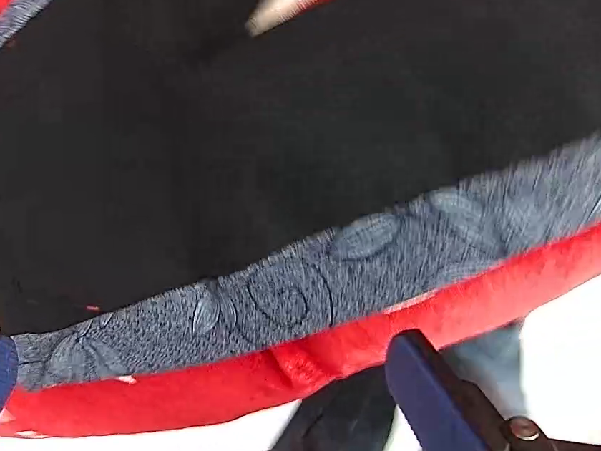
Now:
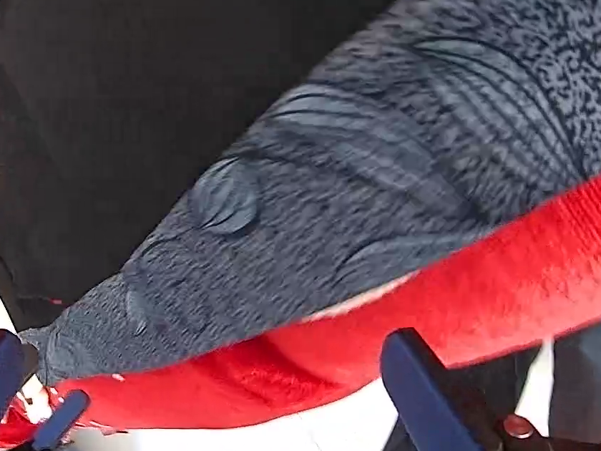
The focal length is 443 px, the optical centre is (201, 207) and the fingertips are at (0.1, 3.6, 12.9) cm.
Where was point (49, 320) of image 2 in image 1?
[65, 325]
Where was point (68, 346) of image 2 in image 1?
[88, 350]
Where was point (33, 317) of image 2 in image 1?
[35, 321]
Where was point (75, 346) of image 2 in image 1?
[99, 350]
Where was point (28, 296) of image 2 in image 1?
[40, 300]
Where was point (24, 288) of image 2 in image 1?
[35, 292]
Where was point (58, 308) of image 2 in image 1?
[89, 313]
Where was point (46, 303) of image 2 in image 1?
[71, 308]
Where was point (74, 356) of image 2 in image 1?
[92, 360]
